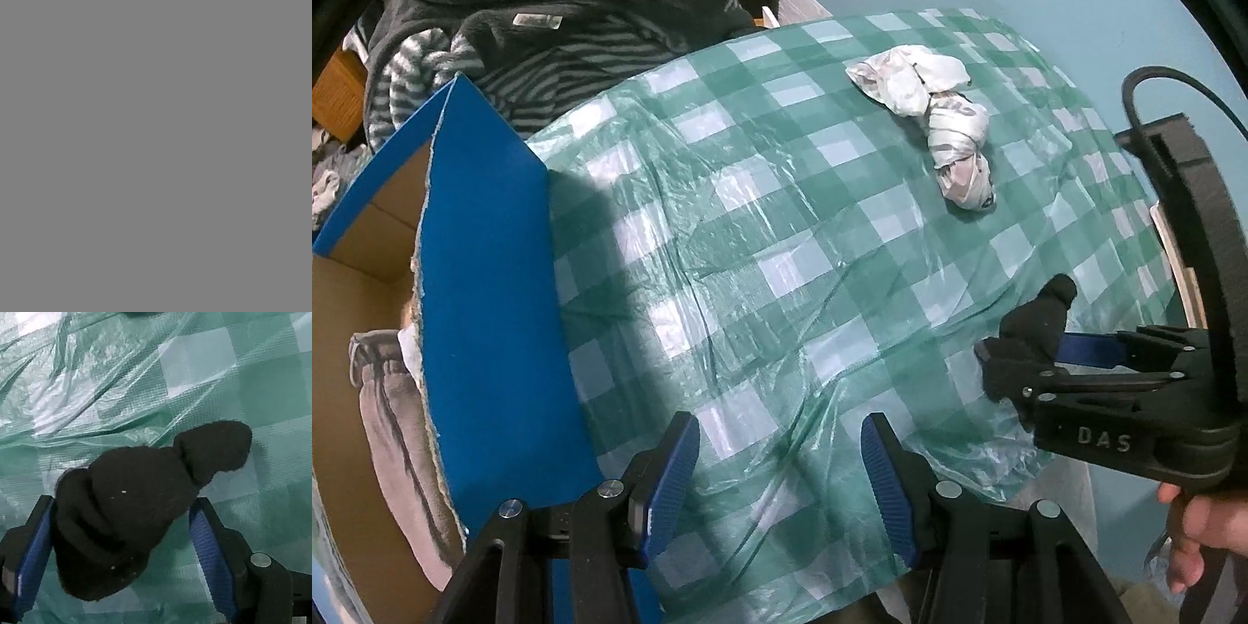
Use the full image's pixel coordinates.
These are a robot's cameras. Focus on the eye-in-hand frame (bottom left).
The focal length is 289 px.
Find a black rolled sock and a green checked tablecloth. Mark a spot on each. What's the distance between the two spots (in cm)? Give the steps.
Black rolled sock: pixel (133, 503), depth ≈ 9.6 cm
Green checked tablecloth: pixel (226, 362), depth ≈ 12.5 cm
Offset in the image plane ≈ 7.2 cm
Depth offset = 12.5 - 9.6 = 2.9 cm
Total distance = √(offset in the image plane² + depth offset²) = √(7.2² + 2.9²) = 7.8 cm
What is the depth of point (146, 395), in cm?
13.3
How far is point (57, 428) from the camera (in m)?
0.141
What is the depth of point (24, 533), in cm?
8.8
